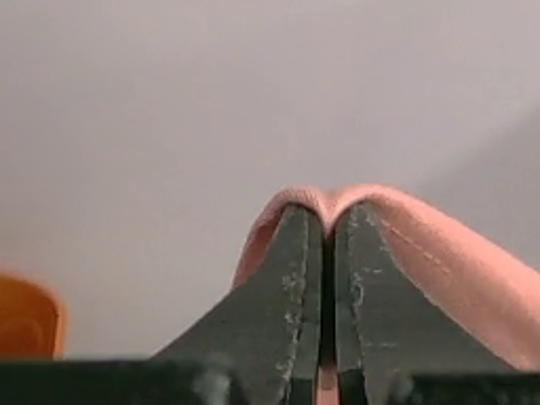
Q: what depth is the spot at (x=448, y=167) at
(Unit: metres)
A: 0.98 metres or so.
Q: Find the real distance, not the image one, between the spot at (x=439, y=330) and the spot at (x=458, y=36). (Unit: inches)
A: 34 inches
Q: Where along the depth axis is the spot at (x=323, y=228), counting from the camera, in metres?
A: Looks like 0.13 metres.
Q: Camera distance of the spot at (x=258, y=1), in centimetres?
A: Around 84 centimetres.
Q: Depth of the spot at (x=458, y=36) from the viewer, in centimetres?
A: It's roughly 91 centimetres from the lens.
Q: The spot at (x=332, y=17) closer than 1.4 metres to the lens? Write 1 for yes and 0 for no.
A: 1
